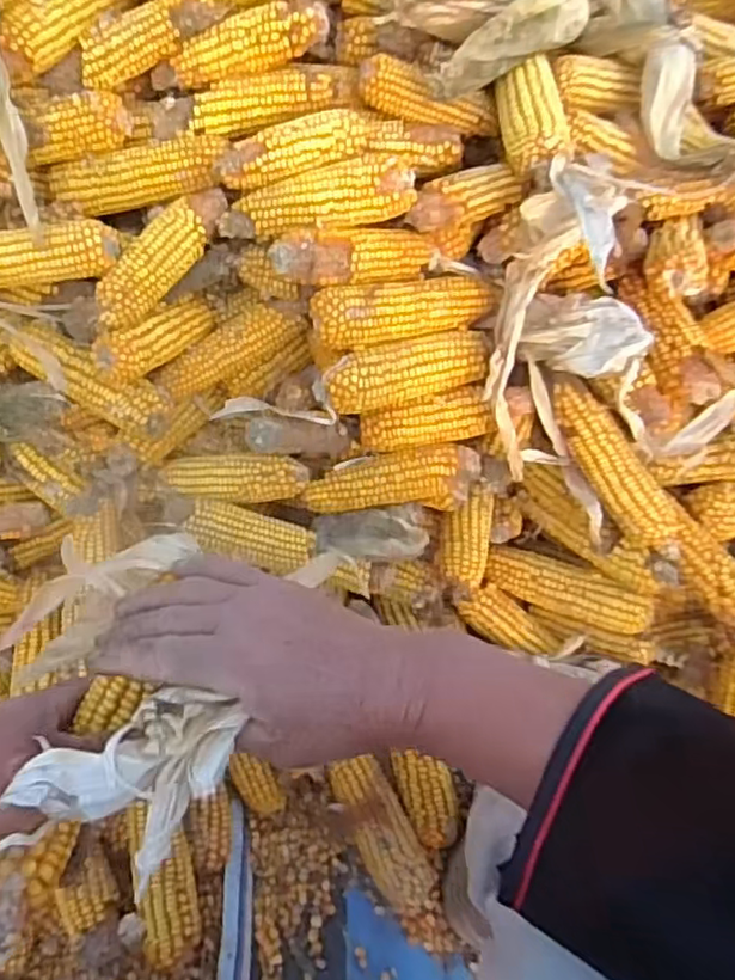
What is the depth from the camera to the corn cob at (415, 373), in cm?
68.7
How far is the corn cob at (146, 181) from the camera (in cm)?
71.6
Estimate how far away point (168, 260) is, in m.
0.662
